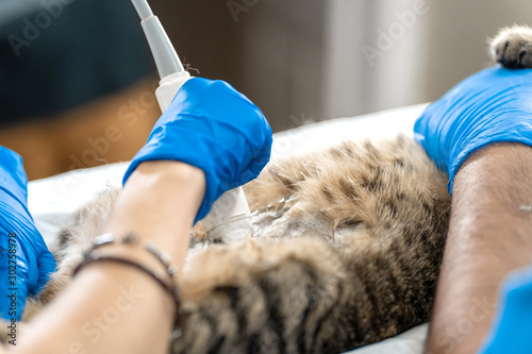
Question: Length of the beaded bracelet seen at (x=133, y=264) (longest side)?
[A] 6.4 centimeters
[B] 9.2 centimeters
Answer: A

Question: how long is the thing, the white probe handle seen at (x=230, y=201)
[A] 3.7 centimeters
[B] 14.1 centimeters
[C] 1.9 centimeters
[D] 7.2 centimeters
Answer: B

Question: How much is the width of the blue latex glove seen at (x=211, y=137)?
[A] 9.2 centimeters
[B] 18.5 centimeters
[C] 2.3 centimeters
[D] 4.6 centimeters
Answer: A

